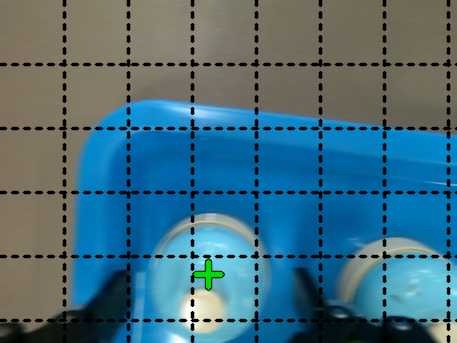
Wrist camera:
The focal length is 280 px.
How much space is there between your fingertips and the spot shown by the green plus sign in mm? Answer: Approximately 46 millimeters.
